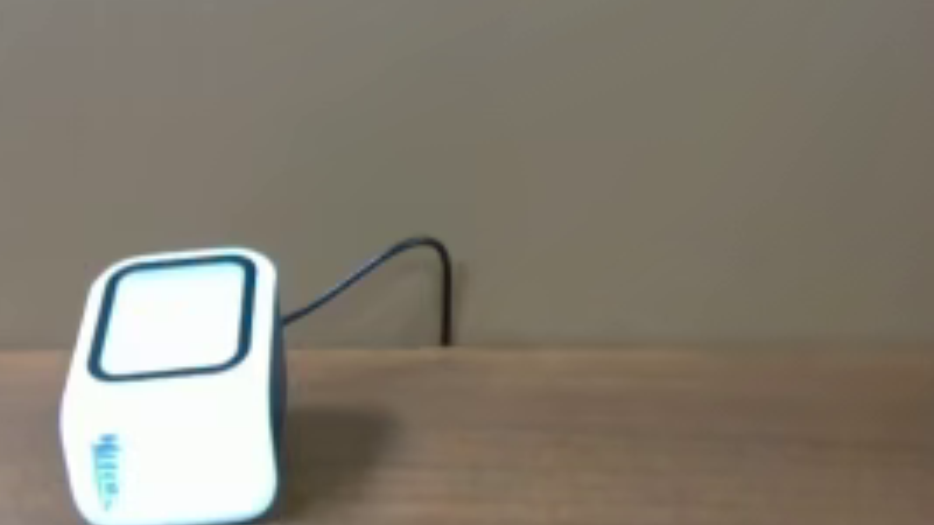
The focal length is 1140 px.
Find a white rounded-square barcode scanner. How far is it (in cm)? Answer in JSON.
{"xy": [176, 386], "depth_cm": 48.3}
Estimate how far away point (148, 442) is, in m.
0.478
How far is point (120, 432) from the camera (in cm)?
47.7
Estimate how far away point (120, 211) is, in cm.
65.3
